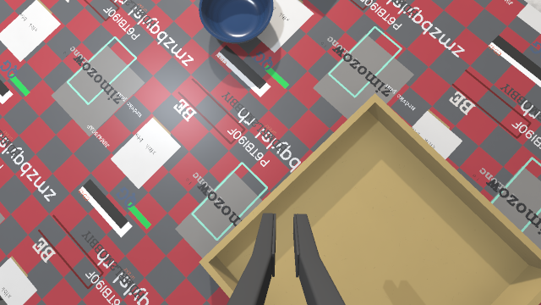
How far is the bowl near <235, 19> from the point at <120, 102>? Tell me briefly. Answer: I'd say 18.1 cm.
What's the camera's distance to the point at <152, 191>? Tell me briefly. Answer: Roughly 31.9 cm from the viewpoint.
Camera distance of the tray near <387, 225>? Tell me briefly. Answer: Approximately 29.9 cm.
Determine whether the bowl near <235, 19> is positioned at a distance of less than 50 cm from the camera. Yes or no? Answer: yes
Quick sanity check: the point at <178, 146> more than 20 cm out from the camera? Yes or no? Answer: yes
What is the depth value of the point at <120, 102>? Tell me briefly. Answer: 33.4 cm, roughly.
From this vantage point, how far off is the point at <251, 134>? Tell me briefly. Answer: 32.2 cm.
Checking: how far is the point at <516, 169> from my camera right now? Tell me briefly. Answer: It's 30.2 cm away.
